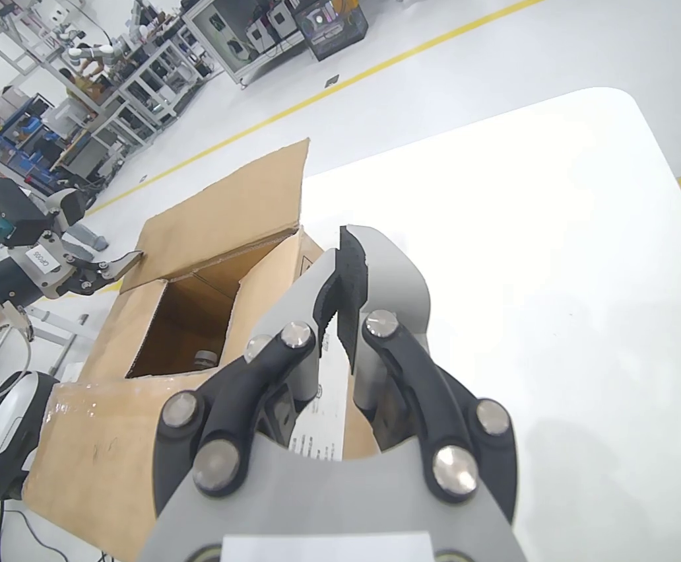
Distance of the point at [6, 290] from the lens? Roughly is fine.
331 millimeters
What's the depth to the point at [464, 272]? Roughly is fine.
333 millimeters
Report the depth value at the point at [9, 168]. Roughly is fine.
4258 millimeters
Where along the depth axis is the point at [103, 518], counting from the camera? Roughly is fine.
226 millimeters
